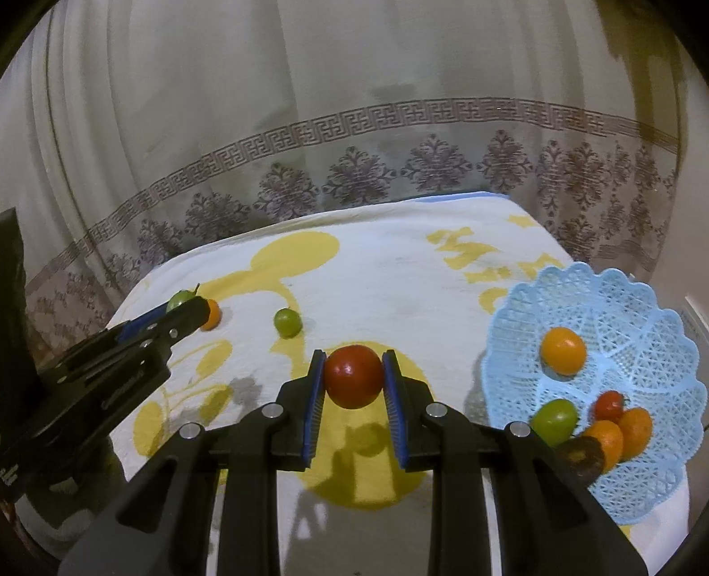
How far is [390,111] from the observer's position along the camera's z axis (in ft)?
1.399

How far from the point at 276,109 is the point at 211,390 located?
470mm

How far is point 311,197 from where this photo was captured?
54.8 centimetres

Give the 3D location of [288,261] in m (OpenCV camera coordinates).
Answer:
(-0.100, -0.041, 0.409)

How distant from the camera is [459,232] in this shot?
34.8 cm

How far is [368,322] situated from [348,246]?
0.523ft

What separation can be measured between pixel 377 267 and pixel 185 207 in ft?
1.593

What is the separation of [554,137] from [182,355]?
26.67 inches

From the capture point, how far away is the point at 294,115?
1.402 feet

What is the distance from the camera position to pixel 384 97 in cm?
40.8

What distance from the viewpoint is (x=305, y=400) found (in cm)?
8.5

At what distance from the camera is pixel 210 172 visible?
1.523 ft

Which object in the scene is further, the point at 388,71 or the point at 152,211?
the point at 152,211

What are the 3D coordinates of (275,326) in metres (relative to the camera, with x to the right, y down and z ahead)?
(-0.086, 0.042, 0.290)

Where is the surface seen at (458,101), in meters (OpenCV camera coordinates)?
(0.193, -0.346, 0.397)

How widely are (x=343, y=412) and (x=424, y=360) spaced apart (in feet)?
0.273

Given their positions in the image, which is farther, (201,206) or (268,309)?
(201,206)

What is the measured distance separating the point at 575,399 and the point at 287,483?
23.6 centimetres

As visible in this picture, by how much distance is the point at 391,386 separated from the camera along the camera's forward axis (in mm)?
94

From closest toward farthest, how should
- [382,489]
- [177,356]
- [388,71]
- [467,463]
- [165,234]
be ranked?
[467,463] < [382,489] < [177,356] < [388,71] < [165,234]

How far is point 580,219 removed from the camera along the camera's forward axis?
0.436 m

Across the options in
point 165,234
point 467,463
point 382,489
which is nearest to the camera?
point 467,463

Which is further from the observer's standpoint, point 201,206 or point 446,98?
point 201,206
